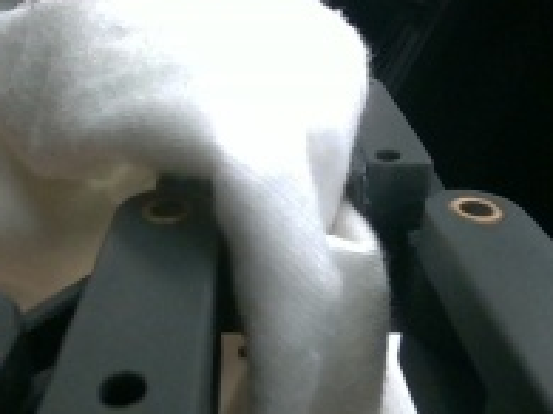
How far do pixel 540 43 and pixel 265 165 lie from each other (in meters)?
1.51

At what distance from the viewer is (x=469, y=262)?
72 mm

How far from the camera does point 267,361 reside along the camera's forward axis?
7.9cm

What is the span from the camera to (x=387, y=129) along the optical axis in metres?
0.10

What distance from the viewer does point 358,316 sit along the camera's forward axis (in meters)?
0.09

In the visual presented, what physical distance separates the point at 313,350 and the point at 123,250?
0.03 meters

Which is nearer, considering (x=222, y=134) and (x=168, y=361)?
(x=168, y=361)

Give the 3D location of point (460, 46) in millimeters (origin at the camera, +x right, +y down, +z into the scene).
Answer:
(464, -407, 1562)

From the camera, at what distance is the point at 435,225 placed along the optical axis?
0.08m

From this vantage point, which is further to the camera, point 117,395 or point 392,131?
point 392,131

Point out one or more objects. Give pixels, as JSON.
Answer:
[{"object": "white cloth", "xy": [112, 165]}]

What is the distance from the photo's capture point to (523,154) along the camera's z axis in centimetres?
144.5

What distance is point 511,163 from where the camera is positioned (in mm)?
1464

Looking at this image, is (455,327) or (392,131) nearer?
(455,327)

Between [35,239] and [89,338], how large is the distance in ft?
0.17

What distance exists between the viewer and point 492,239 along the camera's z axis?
0.08m

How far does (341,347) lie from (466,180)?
153.6cm

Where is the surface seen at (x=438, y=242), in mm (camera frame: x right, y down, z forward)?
(20, 4, 78)
